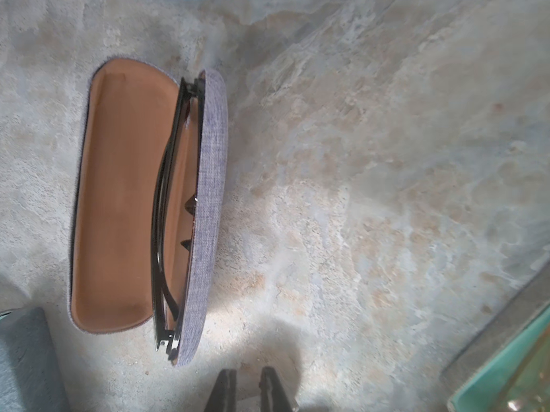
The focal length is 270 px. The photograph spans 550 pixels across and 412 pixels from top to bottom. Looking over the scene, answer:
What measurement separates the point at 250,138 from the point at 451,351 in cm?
17.5

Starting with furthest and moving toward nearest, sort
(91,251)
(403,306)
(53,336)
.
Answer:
(53,336) → (403,306) → (91,251)

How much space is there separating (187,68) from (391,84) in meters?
0.131

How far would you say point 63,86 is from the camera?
0.206 metres

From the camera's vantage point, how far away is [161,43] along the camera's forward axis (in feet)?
0.620

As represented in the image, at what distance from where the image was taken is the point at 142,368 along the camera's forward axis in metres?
0.214

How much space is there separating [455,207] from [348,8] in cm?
12.1

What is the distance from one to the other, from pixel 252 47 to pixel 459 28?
113mm

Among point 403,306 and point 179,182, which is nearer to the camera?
point 179,182

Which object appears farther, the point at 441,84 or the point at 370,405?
the point at 370,405

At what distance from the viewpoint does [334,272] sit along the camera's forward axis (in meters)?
0.178

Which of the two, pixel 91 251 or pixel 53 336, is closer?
pixel 91 251

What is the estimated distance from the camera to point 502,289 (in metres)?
0.162

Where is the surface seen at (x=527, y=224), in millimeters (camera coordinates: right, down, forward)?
(133, 10, 157)

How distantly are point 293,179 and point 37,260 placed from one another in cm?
24.9

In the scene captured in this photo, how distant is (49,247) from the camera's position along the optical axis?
0.225 m

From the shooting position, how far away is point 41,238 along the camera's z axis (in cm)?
22.5

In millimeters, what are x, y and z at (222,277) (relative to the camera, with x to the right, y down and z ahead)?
(-40, 50, 193)

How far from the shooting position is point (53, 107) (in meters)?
0.210

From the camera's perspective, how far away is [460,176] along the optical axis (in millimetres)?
161

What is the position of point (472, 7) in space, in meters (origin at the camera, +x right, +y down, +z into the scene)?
(0.100, -0.094, 0.155)

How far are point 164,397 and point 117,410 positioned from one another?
5.6cm

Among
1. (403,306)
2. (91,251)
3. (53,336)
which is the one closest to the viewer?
(91,251)
